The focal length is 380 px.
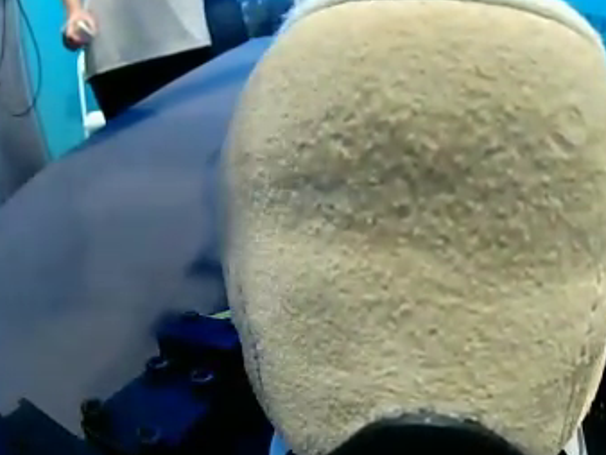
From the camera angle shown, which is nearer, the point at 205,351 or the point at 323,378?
the point at 323,378

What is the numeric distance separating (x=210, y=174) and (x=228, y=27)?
1.93 meters

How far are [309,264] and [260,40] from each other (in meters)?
0.91

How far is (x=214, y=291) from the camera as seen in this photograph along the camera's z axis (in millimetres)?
179

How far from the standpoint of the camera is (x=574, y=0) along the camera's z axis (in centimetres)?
36.8

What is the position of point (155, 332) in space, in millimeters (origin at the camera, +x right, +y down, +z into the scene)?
(-71, 49, 162)

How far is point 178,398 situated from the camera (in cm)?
7.3

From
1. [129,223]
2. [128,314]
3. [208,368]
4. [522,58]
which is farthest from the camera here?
[129,223]

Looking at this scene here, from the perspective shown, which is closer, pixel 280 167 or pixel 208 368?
pixel 280 167

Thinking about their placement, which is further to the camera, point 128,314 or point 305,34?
point 128,314

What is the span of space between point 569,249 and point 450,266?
0.02 meters

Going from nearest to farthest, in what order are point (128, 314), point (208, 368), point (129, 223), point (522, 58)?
1. point (522, 58)
2. point (208, 368)
3. point (128, 314)
4. point (129, 223)

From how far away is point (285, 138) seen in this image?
0.06 meters

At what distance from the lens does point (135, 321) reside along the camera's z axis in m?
0.17

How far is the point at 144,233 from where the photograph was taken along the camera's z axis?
0.746 ft

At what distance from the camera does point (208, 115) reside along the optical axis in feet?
1.30

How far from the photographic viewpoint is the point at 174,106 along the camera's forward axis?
0.45m

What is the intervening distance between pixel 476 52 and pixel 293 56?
2.8cm

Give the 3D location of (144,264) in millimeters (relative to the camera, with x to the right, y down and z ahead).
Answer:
(-92, 24, 203)

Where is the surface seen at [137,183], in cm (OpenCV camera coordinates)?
(-13.7, -2.8, 28.5)

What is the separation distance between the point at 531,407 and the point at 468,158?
0.04 meters

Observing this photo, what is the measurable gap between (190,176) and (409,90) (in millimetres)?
255

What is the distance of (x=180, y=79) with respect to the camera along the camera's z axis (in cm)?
58.2
